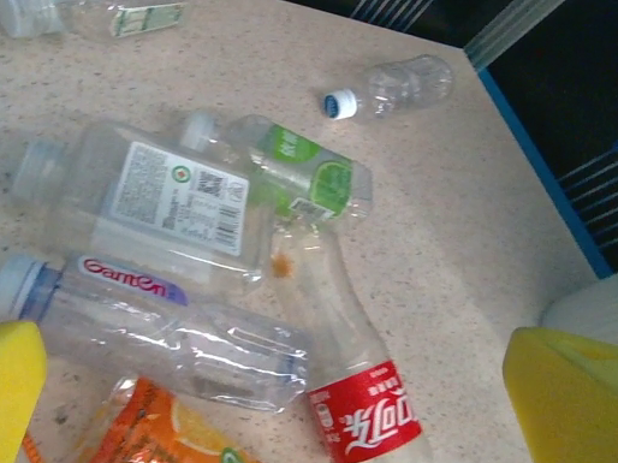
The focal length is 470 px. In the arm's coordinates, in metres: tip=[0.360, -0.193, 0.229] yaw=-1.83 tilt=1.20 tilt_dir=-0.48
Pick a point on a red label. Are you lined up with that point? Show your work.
Red label: at (364, 415)
Going straight down, the gripper lands at: (99, 449)
Gap right in the picture ≈ 0.150 m
Gap up in the picture ≈ 0.030 m
Picture right, in the arm's axes = (cos(yaw), sin(yaw)) = (cos(-1.83), sin(-1.83)) = (-0.256, -0.967)
Picture up, in the arm's axes = (-sin(yaw), cos(yaw)) = (0.967, -0.256)
Move = gap right × picture right + gap up × picture up = 0.150 × (-0.256, -0.967) + 0.030 × (0.967, -0.256) = (-0.009, -0.153) m
Goal = tip + move = (0.360, -0.193) + (-0.009, -0.153) = (0.351, -0.346) m
Length of the move = √((-0.009)² + (-0.153)²) = 0.153 m
Lined up (within 0.02 m)? 0.153 ≥ 0.02, so no
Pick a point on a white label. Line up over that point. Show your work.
White label: at (179, 196)
Going straight down, the gripper lands at: (99, 449)
Gap right in the picture ≈ 0.019 m
Gap up in the picture ≈ 0.146 m
Picture right, in the arm's axes = (cos(yaw), sin(yaw)) = (cos(-1.83), sin(-1.83)) = (-0.256, -0.967)
Picture up, in the arm's axes = (-sin(yaw), cos(yaw)) = (0.967, -0.256)
Move = gap right × picture right + gap up × picture up = 0.019 × (-0.256, -0.967) + 0.146 × (0.967, -0.256) = (0.136, -0.056) m
Goal = tip + move = (0.360, -0.193) + (0.136, -0.056) = (0.496, -0.249) m
Length of the move = √(0.136² + (-0.056)²) = 0.147 m
Already lined up (within 0.02 m)? 0.147 ≥ 0.02, so no
